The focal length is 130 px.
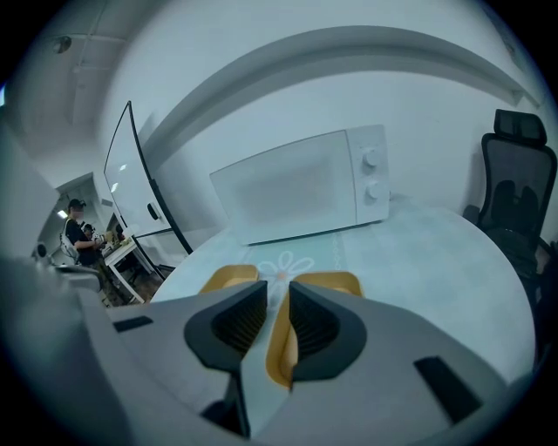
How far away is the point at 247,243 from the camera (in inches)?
16.33

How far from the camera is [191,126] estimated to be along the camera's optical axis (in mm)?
664

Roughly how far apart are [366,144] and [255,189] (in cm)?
28.3

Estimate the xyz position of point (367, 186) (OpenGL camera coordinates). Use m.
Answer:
(0.213, 0.079, -0.273)

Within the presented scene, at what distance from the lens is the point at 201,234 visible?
111.6cm

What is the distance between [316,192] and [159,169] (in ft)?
4.483

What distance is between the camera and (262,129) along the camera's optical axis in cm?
59.4

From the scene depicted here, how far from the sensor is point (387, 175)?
250 millimetres

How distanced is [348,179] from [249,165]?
9.23 inches

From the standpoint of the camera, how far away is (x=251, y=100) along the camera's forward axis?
53.1cm

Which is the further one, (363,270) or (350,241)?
(350,241)

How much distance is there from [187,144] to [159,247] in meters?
1.784

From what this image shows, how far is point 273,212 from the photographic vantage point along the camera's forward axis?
348 millimetres

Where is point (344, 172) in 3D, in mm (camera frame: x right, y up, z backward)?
(152, 107, -271)

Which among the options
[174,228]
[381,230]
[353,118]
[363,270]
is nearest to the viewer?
[363,270]

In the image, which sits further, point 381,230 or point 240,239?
point 240,239

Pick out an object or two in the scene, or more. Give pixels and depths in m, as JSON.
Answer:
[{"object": "white microwave", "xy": [301, 187], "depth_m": 0.305}]

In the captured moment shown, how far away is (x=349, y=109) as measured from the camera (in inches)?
17.67
